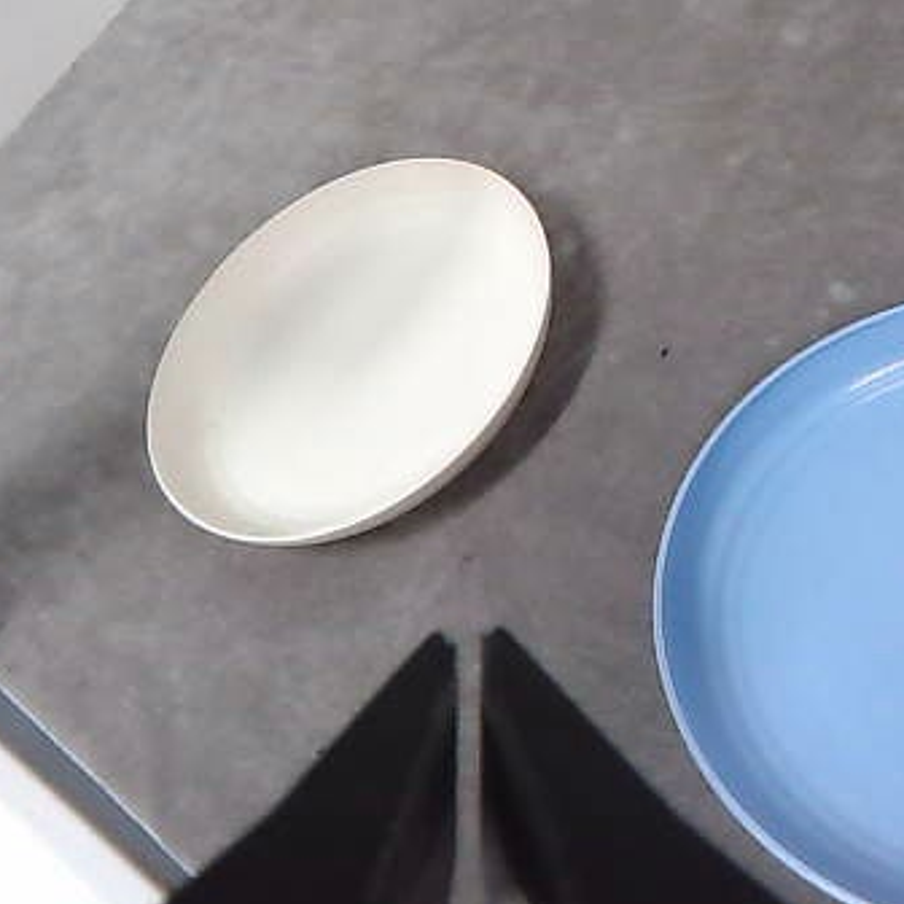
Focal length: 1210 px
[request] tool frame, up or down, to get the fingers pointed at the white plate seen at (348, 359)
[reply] down
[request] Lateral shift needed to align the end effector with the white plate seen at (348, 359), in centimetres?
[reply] left 5.1 centimetres
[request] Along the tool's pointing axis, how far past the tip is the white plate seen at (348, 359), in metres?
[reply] 0.405 metres
